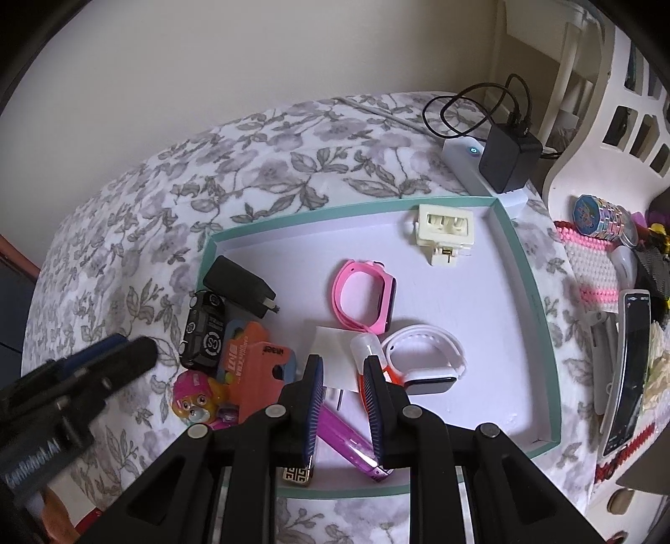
Question: Which horizontal direction does the shallow box tray seen at <540, 322> take toward the white card in this image, right or left?
Answer: left

Question: Keeping the camera still, which direction would the cream plastic clip have to move to be centred left-to-right in the image? Answer left or right.
Answer: left

Question: Is the width of the boxy black plug shorter than 7 centimetres? Write 1 for yes and 0 for no.
Answer: 1

Question: In the photo, is the round pink puppy toy further right or further left than the white card?
Answer: left

Question: To reach the black charger, which way would the black toy car need to slide across the image, right or left?
Answer: right

Question: The white power strip is the target. Which way does the black toy car have to move in the image to reach it, right or left?
Answer: right

Question: Horizontally, relative to the small gold patterned block seen at <297, 475>, is the black charger left or right in the picture?
Answer: right

